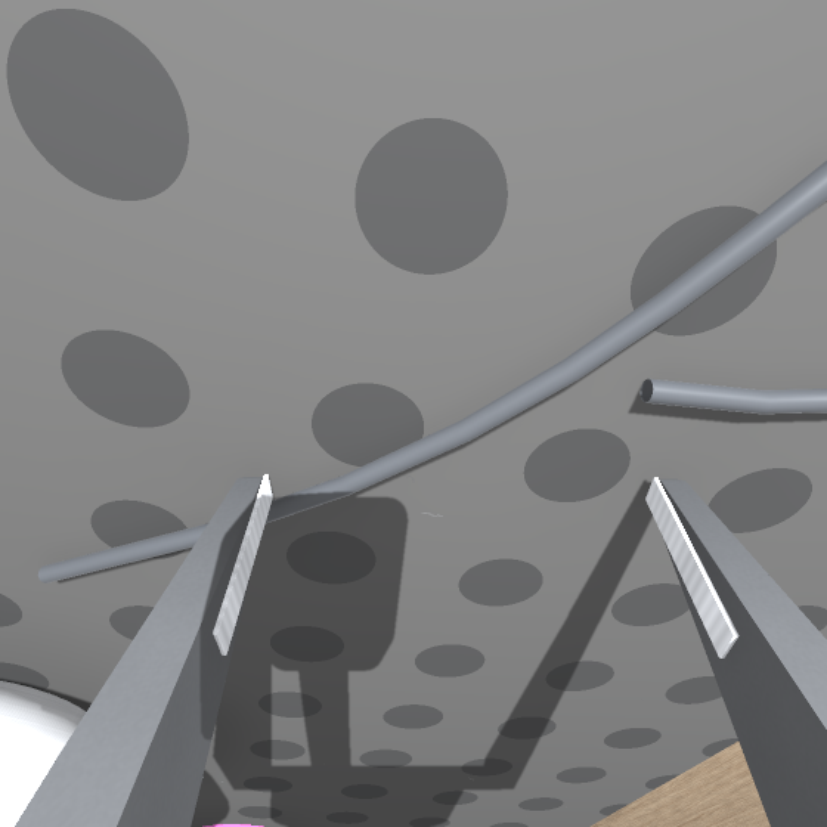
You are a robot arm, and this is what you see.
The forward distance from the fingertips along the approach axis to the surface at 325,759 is 0.9 centimetres.
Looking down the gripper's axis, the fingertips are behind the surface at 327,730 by 0.8 centimetres.
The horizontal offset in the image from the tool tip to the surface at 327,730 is 4.4 centimetres to the left.
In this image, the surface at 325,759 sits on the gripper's left.
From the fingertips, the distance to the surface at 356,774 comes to 19.6 centimetres.
